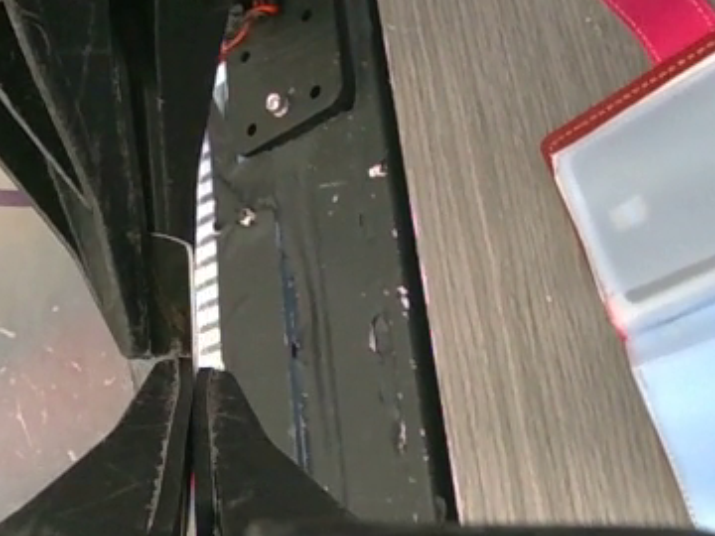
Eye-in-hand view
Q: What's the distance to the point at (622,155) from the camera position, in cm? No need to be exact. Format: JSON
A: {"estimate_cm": 28}
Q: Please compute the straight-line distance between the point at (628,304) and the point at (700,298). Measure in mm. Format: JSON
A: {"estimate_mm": 19}
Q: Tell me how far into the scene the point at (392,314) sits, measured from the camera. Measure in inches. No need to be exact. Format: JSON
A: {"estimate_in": 13}
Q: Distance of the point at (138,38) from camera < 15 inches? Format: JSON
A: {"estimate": true}
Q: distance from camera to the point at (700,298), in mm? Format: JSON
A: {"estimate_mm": 259}
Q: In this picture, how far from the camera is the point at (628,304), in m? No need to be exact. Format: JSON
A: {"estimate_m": 0.27}
